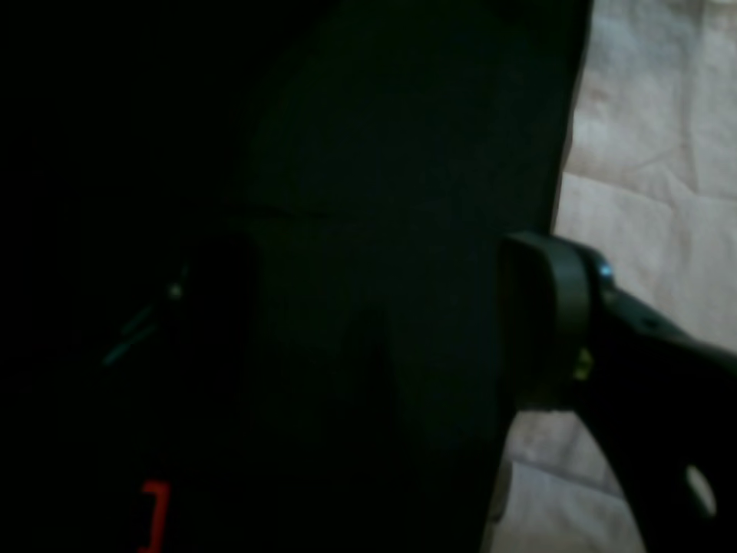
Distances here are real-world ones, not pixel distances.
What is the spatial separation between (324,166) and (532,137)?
11.6 centimetres

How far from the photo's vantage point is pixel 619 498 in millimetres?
199

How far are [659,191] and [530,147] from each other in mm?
69

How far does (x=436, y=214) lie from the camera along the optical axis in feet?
0.749

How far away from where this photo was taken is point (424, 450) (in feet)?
0.721

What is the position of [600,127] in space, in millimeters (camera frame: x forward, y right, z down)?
(216, 123, -79)

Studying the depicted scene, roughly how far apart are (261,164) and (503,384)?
7.29 inches

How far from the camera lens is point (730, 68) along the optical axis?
0.678ft

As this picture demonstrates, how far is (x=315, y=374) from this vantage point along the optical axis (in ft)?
0.771

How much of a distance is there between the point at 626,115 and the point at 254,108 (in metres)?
0.209

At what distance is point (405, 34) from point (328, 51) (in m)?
0.046

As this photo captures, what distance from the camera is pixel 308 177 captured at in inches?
9.63

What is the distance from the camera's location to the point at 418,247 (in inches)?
9.01

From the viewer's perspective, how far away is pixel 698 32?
21.1 centimetres

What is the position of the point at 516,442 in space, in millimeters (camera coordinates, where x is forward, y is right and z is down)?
(211, 76, 86)

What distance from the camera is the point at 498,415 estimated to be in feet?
0.702

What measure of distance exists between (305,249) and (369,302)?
0.049 meters

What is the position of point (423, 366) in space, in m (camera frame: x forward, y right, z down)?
(0.223, 0.030, 0.049)
